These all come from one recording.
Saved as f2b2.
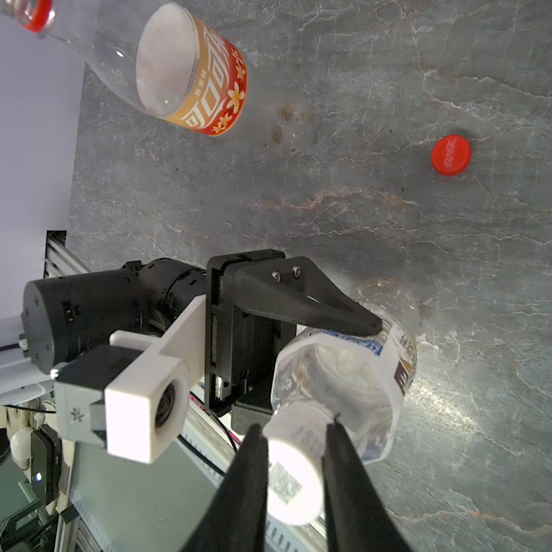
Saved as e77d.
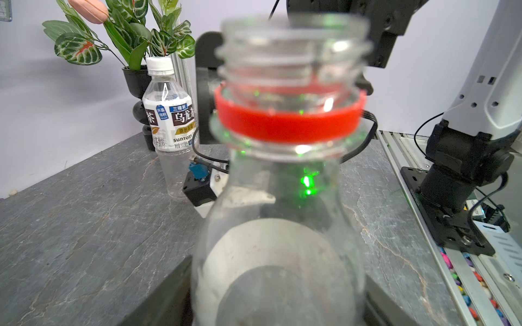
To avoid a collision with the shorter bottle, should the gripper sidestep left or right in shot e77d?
right
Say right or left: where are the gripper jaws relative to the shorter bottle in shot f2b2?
left
